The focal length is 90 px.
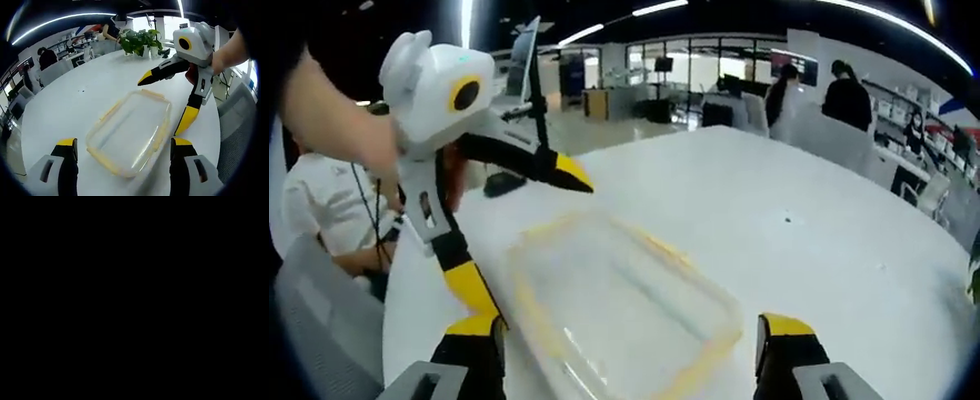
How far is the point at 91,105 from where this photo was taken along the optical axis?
0.293 metres

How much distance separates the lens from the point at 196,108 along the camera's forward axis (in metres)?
0.096

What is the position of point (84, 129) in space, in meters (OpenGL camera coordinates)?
(-0.127, -0.088, -0.218)

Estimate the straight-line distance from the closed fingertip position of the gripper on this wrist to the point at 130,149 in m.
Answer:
0.078

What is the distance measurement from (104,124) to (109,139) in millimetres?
47

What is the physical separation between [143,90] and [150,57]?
1.654ft

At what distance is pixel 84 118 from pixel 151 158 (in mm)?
226

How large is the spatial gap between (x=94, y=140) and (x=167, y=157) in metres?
0.180

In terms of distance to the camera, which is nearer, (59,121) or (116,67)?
(59,121)

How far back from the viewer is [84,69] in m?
0.649

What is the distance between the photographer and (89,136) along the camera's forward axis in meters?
0.199

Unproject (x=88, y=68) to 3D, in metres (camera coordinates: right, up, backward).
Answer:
(-0.331, 0.250, -0.641)

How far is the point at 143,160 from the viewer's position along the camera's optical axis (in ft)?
0.482

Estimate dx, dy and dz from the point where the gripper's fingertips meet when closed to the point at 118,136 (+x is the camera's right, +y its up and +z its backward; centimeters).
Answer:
(-2.1, -4.2, -7.3)

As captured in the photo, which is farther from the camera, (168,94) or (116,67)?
(116,67)

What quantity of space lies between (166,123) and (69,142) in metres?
0.219

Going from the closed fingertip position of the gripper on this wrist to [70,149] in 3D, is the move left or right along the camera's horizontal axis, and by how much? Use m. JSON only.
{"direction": "left", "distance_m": 0.058}

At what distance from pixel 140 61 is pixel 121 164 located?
0.656 m

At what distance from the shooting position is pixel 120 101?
0.295 meters

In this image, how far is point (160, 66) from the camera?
0.646 ft

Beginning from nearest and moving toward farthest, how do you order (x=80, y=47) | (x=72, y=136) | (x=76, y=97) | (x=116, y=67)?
1. (x=72, y=136)
2. (x=76, y=97)
3. (x=116, y=67)
4. (x=80, y=47)

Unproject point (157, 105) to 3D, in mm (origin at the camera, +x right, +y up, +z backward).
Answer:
(95, -20, -264)

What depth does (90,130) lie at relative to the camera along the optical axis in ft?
0.700

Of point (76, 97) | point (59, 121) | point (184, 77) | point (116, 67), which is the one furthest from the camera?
point (116, 67)

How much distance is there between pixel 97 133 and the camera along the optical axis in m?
0.206

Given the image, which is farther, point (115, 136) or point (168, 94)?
point (168, 94)

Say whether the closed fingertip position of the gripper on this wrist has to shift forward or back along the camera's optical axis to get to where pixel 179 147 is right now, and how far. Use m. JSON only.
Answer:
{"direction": "back", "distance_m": 0.050}
